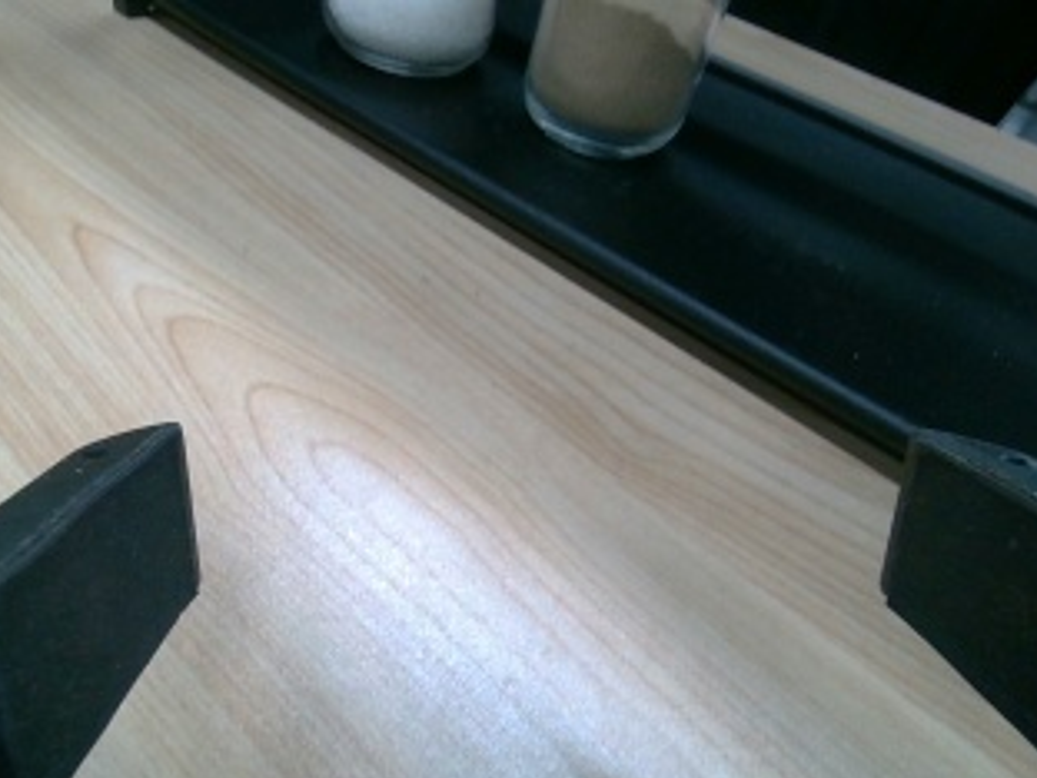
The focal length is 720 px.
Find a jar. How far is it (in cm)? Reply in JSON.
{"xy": [413, 38], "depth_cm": 26.1}
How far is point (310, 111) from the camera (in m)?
0.26
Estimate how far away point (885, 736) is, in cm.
13.0
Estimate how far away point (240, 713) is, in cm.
11.2
